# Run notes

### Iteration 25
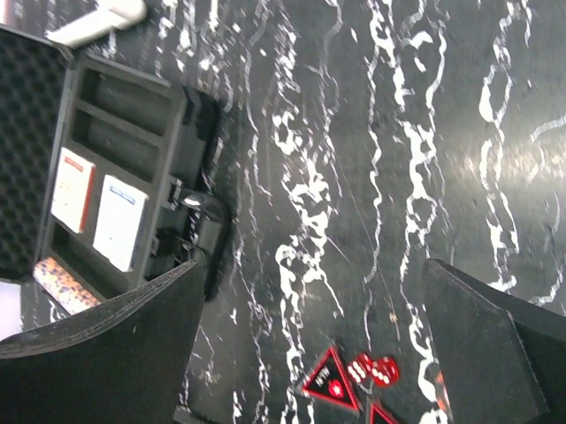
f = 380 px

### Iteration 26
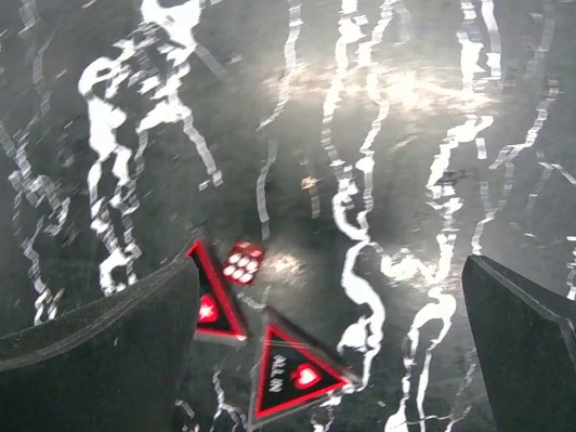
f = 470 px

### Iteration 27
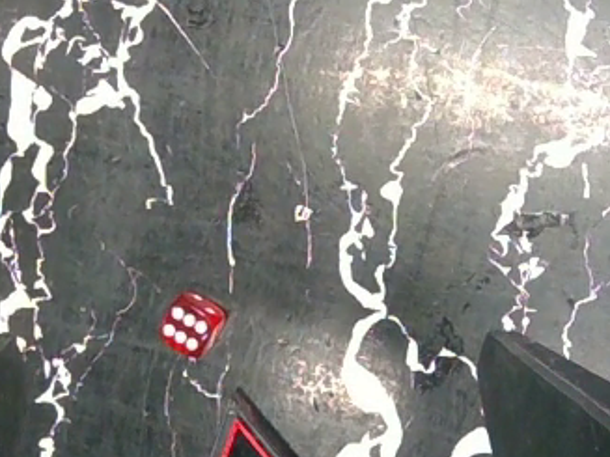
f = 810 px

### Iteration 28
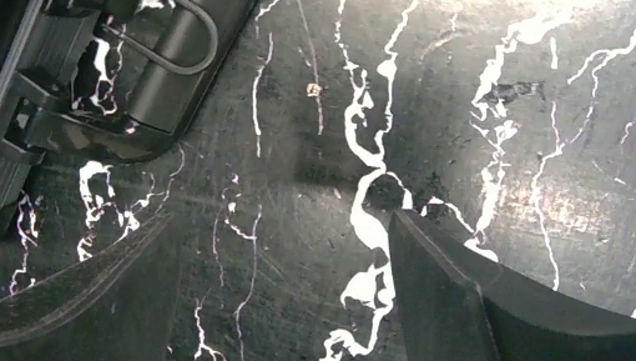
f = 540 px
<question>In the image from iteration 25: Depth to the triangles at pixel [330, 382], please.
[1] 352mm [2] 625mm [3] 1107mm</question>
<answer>1</answer>
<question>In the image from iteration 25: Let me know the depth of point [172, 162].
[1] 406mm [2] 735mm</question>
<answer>1</answer>
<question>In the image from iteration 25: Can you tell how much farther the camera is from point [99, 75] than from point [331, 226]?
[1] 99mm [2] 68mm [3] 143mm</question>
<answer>3</answer>
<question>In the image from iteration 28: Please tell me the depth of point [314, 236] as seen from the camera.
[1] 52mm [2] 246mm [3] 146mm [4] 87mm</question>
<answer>2</answer>
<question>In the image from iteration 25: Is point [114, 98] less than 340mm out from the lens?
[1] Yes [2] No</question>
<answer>2</answer>
